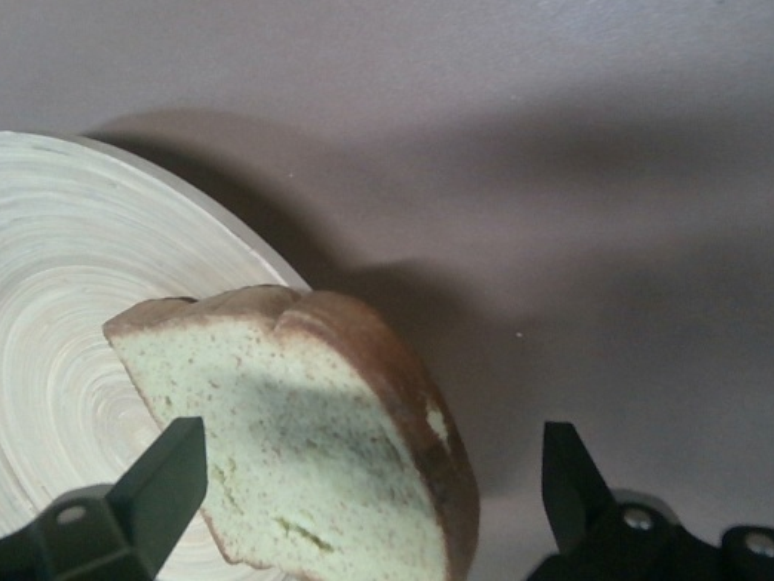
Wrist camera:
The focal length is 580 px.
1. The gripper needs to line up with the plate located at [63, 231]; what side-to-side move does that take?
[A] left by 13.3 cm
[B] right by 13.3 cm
A
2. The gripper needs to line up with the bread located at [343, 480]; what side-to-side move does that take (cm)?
left by 1.1 cm
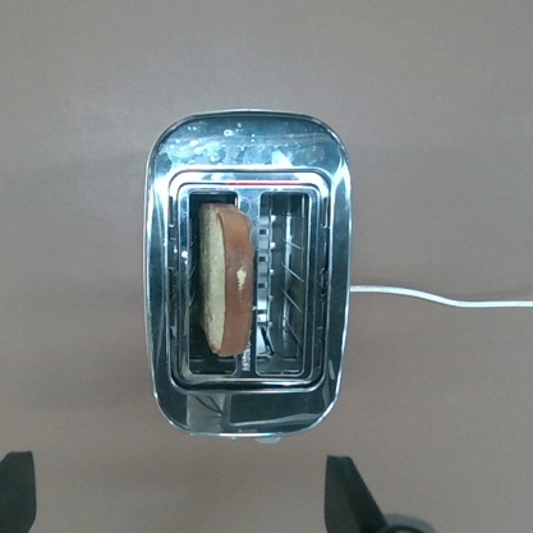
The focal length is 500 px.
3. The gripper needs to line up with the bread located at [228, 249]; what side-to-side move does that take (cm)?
right by 1.9 cm
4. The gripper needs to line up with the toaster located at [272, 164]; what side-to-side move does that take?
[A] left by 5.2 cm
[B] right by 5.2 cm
B
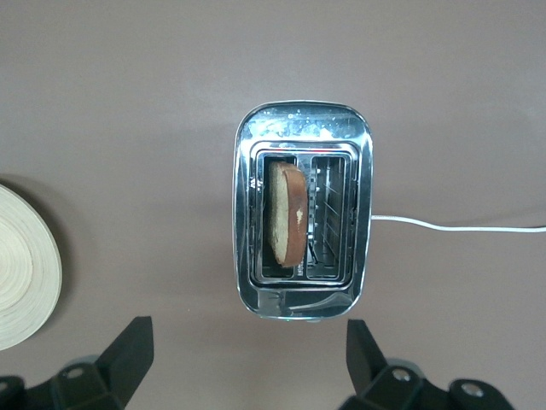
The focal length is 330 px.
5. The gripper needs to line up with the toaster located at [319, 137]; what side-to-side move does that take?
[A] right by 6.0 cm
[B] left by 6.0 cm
A
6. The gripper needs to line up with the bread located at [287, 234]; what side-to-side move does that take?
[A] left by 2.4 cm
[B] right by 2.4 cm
B
